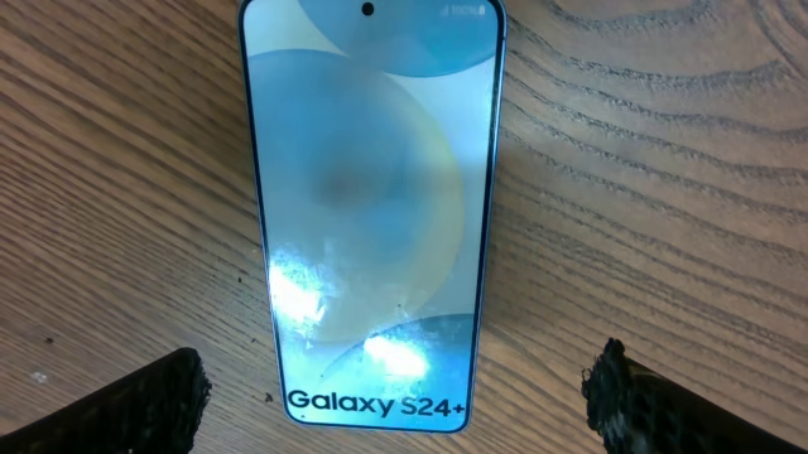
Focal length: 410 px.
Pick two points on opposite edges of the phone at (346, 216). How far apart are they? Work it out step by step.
Real span ≈ 7.5 cm
Opposite edges: (259, 216), (489, 216)
Span in the image = 489 − 259 = 230 px
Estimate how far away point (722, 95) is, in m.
0.121
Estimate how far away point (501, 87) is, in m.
0.124
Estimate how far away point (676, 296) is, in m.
0.146
